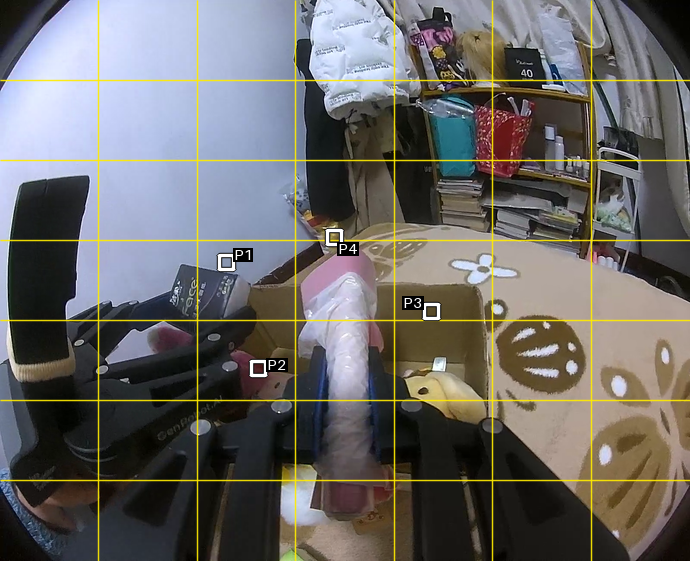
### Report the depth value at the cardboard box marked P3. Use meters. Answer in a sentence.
The distance between the lens and the cardboard box marked P3 is 0.219 m.

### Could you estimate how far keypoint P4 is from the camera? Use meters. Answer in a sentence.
Keypoint P4 has a depth from the camera of 1.231 m.

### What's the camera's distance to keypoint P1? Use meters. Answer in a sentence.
As far as I can tell, keypoint P1 is 1.124 m from the camera.

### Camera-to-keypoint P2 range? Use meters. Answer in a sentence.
In this image, the depth of keypoint P2 is roughly 0.234 m.

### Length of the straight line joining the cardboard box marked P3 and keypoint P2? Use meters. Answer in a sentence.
The cardboard box marked P3 and keypoint P2 sit about 0.166 m from each other.

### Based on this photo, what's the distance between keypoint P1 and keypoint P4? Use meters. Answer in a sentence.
The segment joining keypoint P1 and keypoint P4 has a length of 0.511 m.

